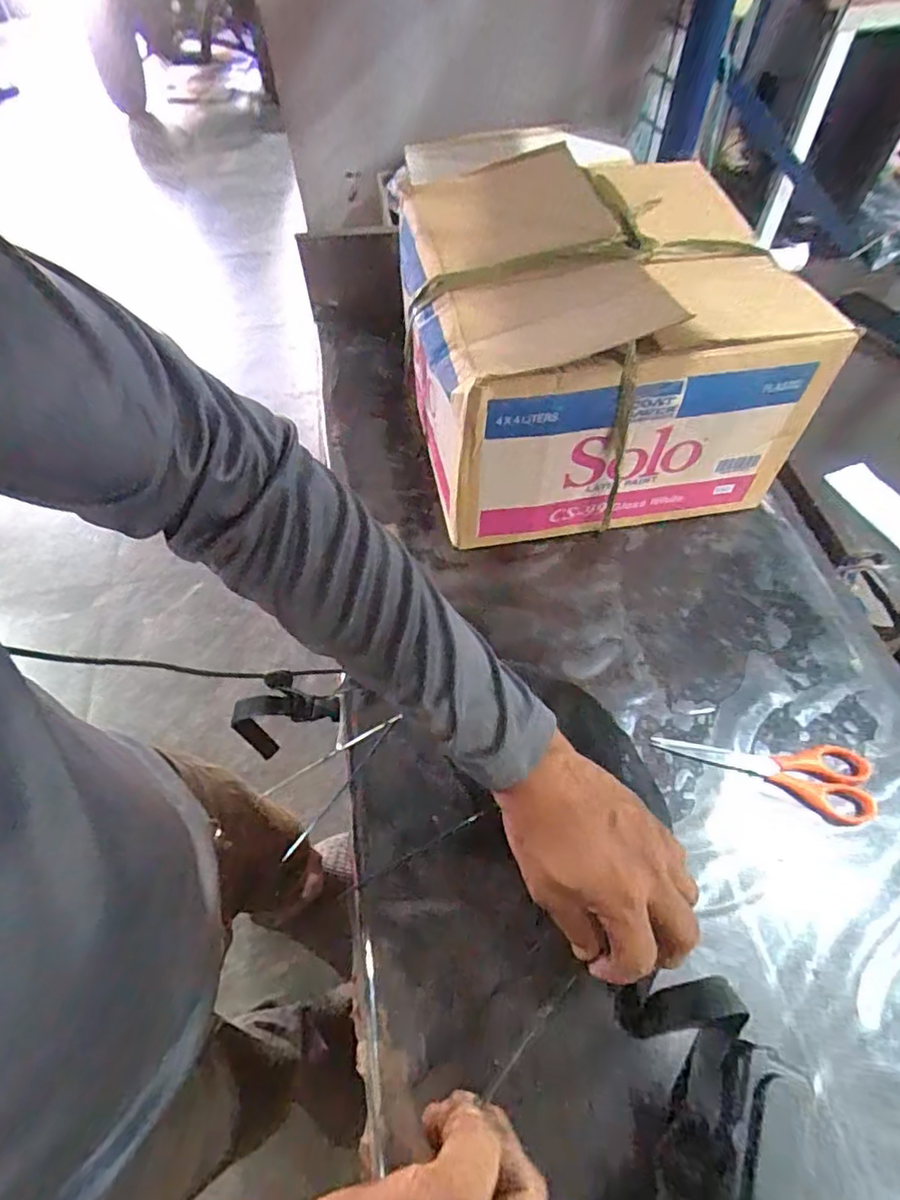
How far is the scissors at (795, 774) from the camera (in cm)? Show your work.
Edges: (651, 737), (858, 826)
True span across the view ≈ 19.7 cm
Apparent span = √((858 − 651)² + (826 − 737)²) = 225 px
Focal length ≈ 600 px
Distance = focal length × true span / apparent span = 600 × 19.7 / 225 = 52.5 cm
